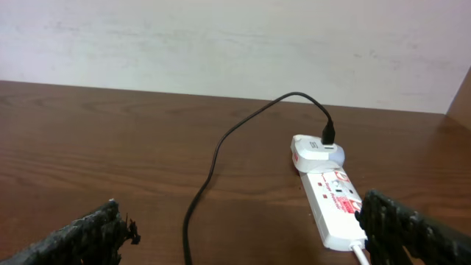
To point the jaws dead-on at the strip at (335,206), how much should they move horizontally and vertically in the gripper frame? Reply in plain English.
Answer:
To center the strip at (335,206) on the tool axis, the gripper moves 12.4 centimeters right and 13.3 centimeters down.
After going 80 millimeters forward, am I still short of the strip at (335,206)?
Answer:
yes
